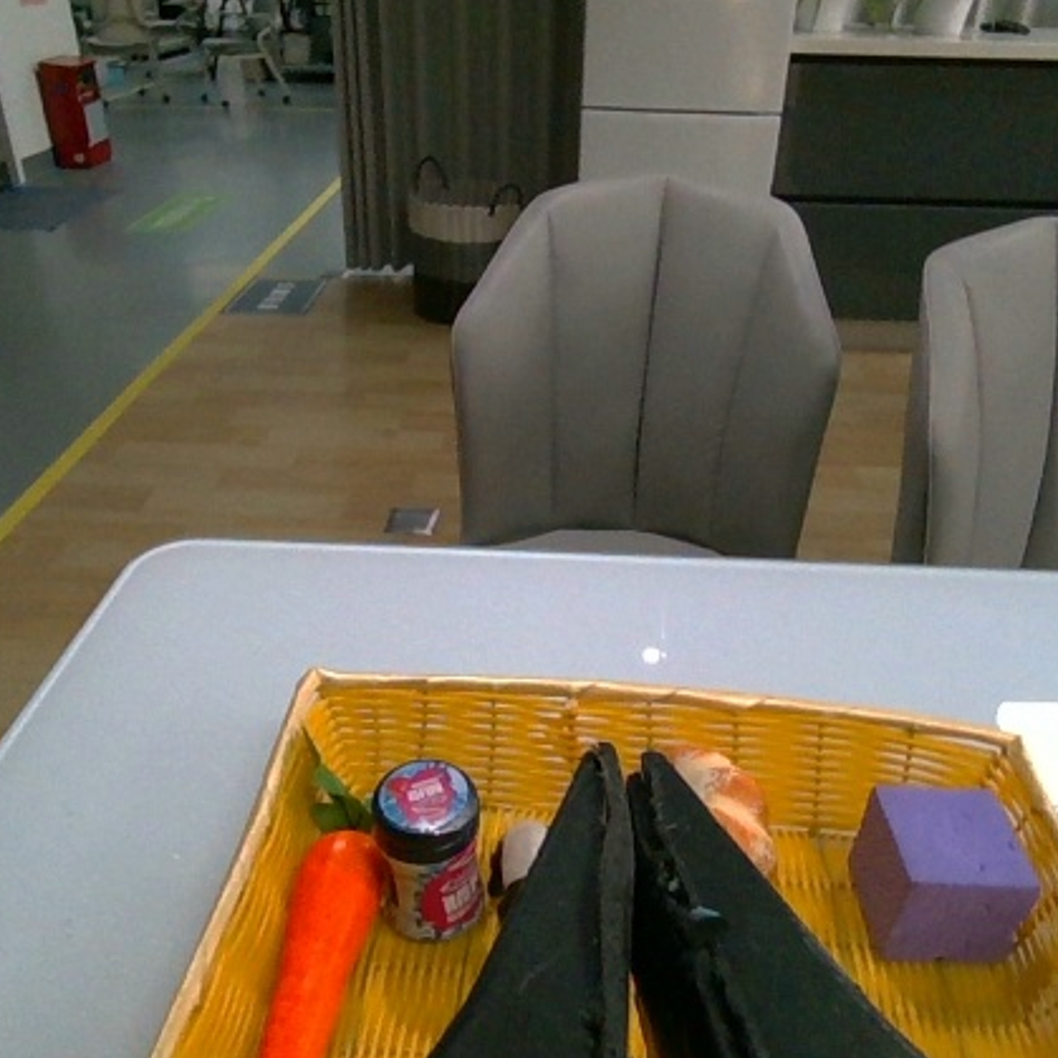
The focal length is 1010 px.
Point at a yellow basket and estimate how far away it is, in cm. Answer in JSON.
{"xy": [1051, 1036], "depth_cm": 42.8}
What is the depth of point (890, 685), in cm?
66.9
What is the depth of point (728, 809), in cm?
48.1
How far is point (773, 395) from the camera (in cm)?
101.4
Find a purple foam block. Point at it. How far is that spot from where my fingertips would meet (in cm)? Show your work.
Where the fingertips would meet: at (613, 785), depth ~ 10.2 cm
Purple foam block: at (945, 879), depth ~ 43.7 cm
Forward = object depth - fingertip depth = 43.7 - 10.2 = 33.5 cm
Right of the fingertips ~ 17.5 cm
Down from the fingertips ~ 11.3 cm
Distance = sqrt(forward**2 + right**2 + down**2) = sqrt(33.5**2 + 17.5**2 + 11.3**2) = 39.4 cm
